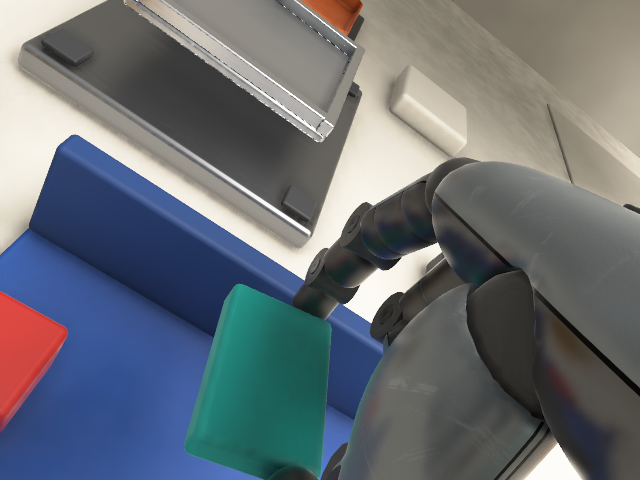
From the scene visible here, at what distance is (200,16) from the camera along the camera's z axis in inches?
15.07

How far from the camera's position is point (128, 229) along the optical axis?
0.248 meters

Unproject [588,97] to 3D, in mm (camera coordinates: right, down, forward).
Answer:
(714, -379, 1421)

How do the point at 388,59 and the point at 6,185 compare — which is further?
the point at 388,59

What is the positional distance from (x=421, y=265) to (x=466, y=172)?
351 millimetres

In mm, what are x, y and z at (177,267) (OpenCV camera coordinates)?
(-69, 13, 257)

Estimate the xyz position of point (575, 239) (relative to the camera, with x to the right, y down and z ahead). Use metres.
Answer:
(0.038, 0.000, 0.080)

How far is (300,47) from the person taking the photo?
44.7cm

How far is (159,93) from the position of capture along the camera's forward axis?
1.217 feet

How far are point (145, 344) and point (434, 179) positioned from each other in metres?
0.182

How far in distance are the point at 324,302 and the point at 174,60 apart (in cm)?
28.8

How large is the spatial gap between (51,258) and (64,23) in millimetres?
187

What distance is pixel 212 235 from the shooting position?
0.810 ft

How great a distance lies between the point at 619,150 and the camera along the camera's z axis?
49.11 inches

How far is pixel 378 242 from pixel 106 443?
0.493 ft

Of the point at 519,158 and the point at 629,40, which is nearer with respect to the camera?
the point at 519,158

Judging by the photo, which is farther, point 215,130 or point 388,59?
point 388,59

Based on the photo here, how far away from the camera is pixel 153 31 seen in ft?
1.355

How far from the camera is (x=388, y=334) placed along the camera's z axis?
0.163 m

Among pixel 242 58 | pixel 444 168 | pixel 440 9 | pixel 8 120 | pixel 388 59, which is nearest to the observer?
pixel 444 168

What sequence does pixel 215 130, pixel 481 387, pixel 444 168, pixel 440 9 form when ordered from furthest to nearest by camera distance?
pixel 440 9 > pixel 215 130 > pixel 444 168 > pixel 481 387

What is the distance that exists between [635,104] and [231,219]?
4.637ft

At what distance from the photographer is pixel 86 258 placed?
0.875 feet
